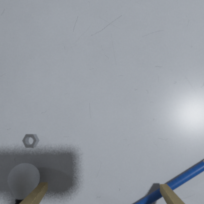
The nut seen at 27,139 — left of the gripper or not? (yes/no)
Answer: Yes
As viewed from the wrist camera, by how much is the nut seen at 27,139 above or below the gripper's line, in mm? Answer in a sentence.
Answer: The up/down offset of the nut seen at 27,139 from the tool axis, in the end effector's frame, is 35mm up.
